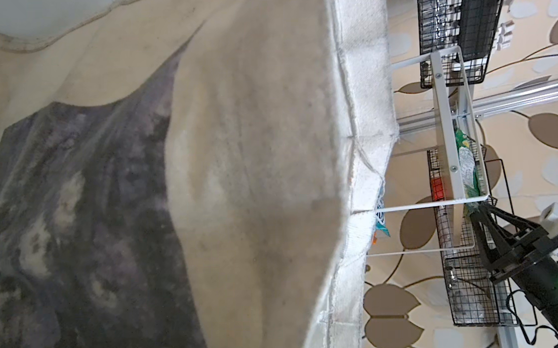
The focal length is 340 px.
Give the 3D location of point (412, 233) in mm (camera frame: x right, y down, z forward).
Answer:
(341, 145, 861)

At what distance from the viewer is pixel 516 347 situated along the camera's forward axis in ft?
2.23

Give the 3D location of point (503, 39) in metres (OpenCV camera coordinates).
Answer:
(0.303, -0.168, 0.483)

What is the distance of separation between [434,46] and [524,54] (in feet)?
1.37

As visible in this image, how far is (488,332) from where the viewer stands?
0.72m

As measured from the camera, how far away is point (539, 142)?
824 mm

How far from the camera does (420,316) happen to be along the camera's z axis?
0.79 m

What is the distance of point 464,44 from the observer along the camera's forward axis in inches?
19.09

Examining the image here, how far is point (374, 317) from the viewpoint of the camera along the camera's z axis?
2.751 feet

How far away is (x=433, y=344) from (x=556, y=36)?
2.153 ft

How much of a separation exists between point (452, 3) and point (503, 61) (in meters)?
0.44

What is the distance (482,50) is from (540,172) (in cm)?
47.4

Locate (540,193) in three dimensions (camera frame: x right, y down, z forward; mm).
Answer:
(595, 45, 784)

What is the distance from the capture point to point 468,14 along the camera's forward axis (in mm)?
445

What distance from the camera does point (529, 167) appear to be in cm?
81.3

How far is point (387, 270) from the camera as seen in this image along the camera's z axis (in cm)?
86.3
